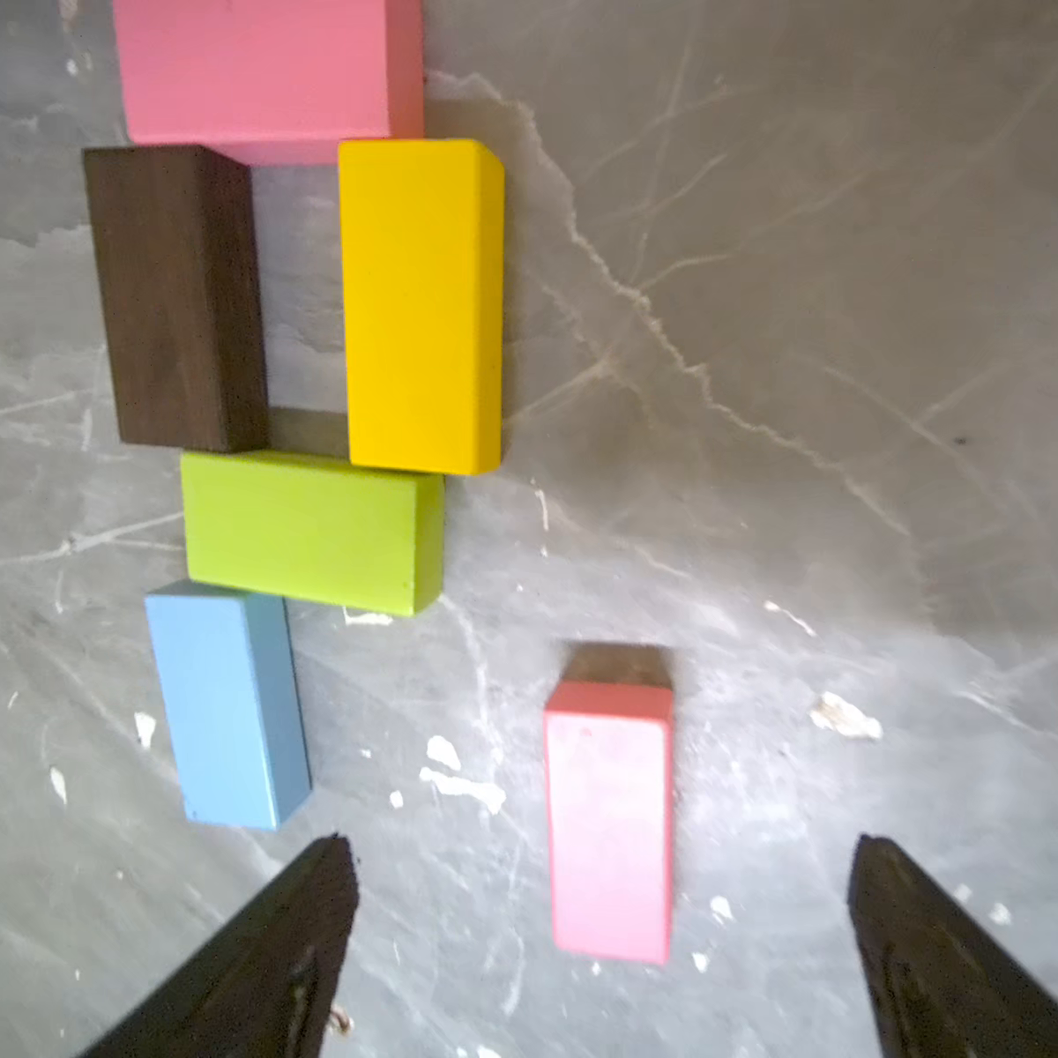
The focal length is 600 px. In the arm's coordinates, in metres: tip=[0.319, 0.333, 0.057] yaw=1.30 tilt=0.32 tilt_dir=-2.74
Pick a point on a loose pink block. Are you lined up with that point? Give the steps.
Loose pink block: at (610, 825)
Going straight down, the gripper lands at: (628, 740)
Gap right in the picture ≈ -0.004 m
Gap up in the picture ≈ -0.021 m
Picture right, in the arm's axes = (cos(yaw), sin(yaw)) = (cos(1.30), sin(1.30)) = (0.267, 0.964)
Picture up, in the arm's axes = (-sin(yaw), cos(yaw)) = (-0.964, 0.267)
Move = gap right * picture right + gap up * picture up = -0.004 * (0.267, 0.964) + (-0.021) * (-0.964, 0.267) = (0.019, -0.009) m
Goal = tip + move = (0.319, 0.333) + (0.019, -0.009) = (0.338, 0.324) m
Distance to move = sqrt(0.019^2 + (-0.009)^2) = 0.021 m
Lined up (within 0.02 m)? 0.021 >= 0.02, so no
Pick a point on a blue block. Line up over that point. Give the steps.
Blue block: at (227, 706)
Going straight down, the gripper lands at: (628, 740)
Gap right in the picture ≈ -0.102 m
Gap up in the picture ≈ -0.003 m
Picture right, in the arm's axes = (cos(yaw), sin(yaw)) = (cos(1.30), sin(1.30)) = (0.267, 0.964)
Picture up, in the arm's axes = (-sin(yaw), cos(yaw)) = (-0.964, 0.267)
Move = gap right * picture right + gap up * picture up = -0.102 * (0.267, 0.964) + (-0.003) * (-0.964, 0.267) = (-0.024, -0.099) m
Goal = tip + move = (0.319, 0.333) + (-0.024, -0.099) = (0.295, 0.234) m
Distance to move = sqrt((-0.024)^2 + (-0.099)^2) = 0.102 m
Lined up before moving (within 0.02 m)? 0.102 >= 0.02, so no
